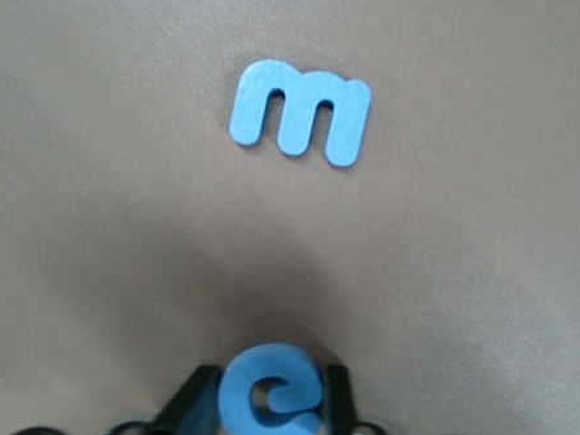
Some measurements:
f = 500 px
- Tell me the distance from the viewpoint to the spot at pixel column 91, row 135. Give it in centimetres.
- 14.6 cm
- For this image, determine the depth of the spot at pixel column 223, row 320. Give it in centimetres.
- 15.3 cm
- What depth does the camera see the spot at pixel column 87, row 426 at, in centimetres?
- 15.7 cm
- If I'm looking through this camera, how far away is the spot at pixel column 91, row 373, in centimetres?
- 15.5 cm
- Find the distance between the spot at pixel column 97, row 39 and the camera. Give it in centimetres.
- 14.3 cm
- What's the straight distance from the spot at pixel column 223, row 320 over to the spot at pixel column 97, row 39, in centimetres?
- 8.9 cm
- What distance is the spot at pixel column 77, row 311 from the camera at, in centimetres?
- 15.2 cm
